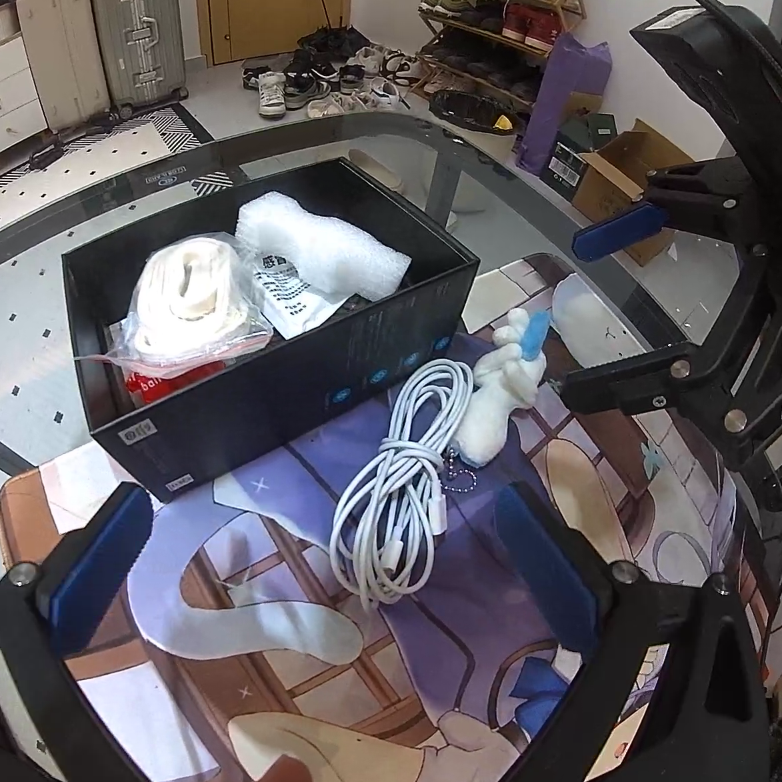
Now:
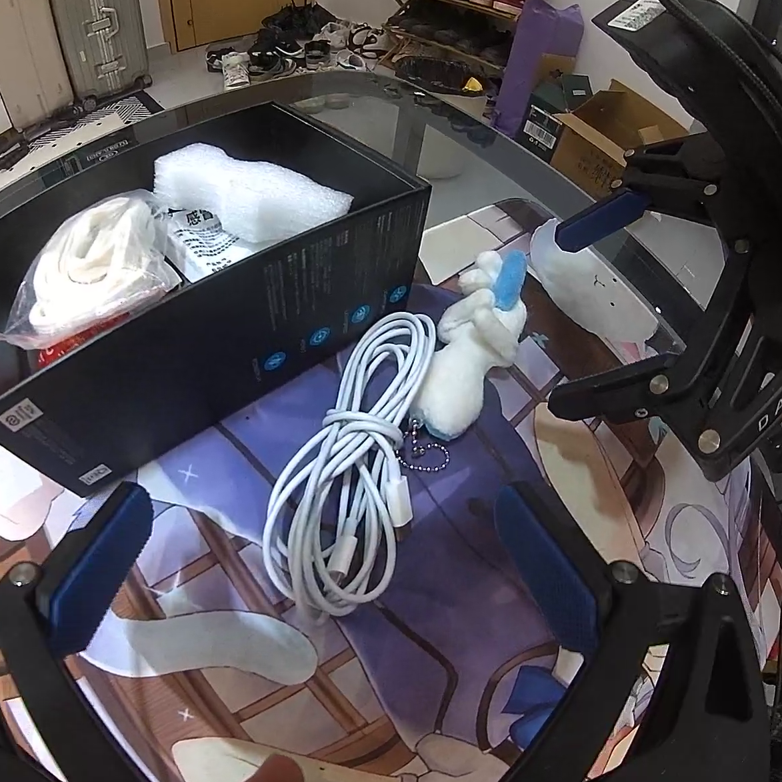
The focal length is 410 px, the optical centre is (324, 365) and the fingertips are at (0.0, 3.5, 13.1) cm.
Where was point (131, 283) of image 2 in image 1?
[236, 327]
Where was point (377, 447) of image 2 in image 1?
[423, 470]
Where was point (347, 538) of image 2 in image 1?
[394, 542]
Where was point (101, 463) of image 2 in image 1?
[186, 473]
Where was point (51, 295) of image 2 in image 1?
[158, 327]
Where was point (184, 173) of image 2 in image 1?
[267, 223]
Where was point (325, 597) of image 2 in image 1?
[380, 589]
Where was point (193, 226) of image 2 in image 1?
[268, 269]
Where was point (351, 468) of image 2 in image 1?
[401, 486]
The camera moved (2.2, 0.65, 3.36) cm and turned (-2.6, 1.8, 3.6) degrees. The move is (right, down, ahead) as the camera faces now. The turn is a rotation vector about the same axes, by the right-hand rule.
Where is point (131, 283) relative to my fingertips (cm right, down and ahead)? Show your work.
Match in image 1: (236, 327)
Lens distortion: too large to triangulate
Depth ≈ 11.7 cm
Right of the camera ≈ -6.1 cm
Down from the camera ≈ -2.6 cm
From the fingertips = (right, down, depth) − fingertips = (-6.1, -2.6, 11.7) − (0.0, 3.5, 13.1) = (-6.1, -6.1, -1.4) cm
Would the fingertips close on that exact spot? no
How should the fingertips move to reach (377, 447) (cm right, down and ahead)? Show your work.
Match in image 1: (423, 470)
Lens distortion: too large to triangulate
Depth ≈ 14.0 cm
Right of the camera = (x − centre x) × depth / focal length = (377 − 324) × 14.0 / 410 = 1.8 cm
Down from the camera = (y − centre y) × depth / focal length = (447 − 365) × 14.0 / 410 = 2.8 cm
From the fingertips = (right, down, depth) − fingertips = (1.8, 2.8, 14.0) − (0.0, 3.5, 13.1) = (1.8, -0.7, 0.9) cm
Would the fingertips close on that exact spot? maybe
